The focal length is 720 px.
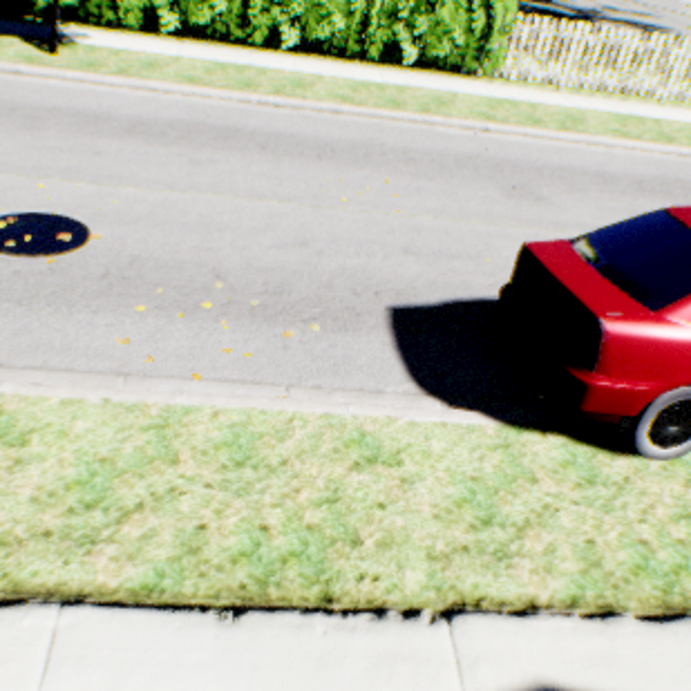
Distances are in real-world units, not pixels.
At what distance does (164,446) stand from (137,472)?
1.11ft

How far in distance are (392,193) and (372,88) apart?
5.18 meters

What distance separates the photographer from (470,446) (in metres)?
5.60

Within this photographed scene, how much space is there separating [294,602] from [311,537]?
548 millimetres

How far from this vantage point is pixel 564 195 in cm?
1142

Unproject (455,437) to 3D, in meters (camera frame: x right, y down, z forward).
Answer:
(0.87, 0.75, 5.68)

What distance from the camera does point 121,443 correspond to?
5057 millimetres

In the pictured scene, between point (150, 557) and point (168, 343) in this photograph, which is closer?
point (150, 557)

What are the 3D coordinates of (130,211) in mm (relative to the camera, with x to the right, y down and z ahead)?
(-2504, -1490, 8719)

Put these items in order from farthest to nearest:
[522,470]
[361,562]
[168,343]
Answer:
[168,343] → [522,470] → [361,562]

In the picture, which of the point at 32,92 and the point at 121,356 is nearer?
the point at 121,356

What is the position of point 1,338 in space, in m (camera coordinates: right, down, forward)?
(-2.94, -0.03, 6.17)

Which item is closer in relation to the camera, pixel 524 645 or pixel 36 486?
pixel 524 645

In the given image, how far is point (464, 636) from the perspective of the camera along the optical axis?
13.2 ft

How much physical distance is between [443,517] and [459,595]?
69cm

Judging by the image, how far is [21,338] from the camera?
621 centimetres

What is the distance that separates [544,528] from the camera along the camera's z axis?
16.1ft

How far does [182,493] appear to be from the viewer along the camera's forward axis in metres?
4.71

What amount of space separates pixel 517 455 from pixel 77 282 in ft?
14.8

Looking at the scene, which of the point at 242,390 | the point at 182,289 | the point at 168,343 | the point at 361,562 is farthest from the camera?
the point at 182,289

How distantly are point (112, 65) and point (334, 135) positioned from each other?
4307 millimetres

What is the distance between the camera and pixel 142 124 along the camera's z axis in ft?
37.6

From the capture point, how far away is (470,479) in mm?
5250
